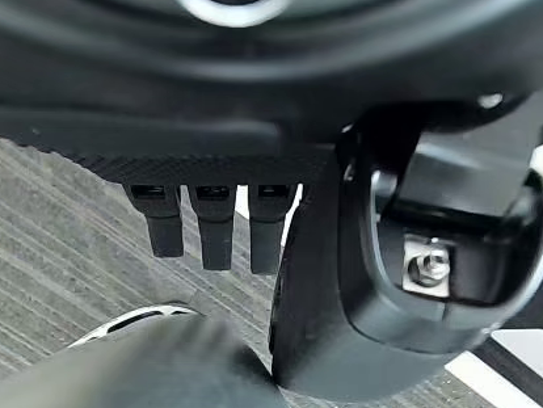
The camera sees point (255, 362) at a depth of 12 centimetres.
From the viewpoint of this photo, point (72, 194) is 60 centimetres away.
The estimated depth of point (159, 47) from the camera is 5 centimetres.
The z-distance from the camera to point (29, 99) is 6 centimetres.
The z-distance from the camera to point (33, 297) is 53 centimetres.
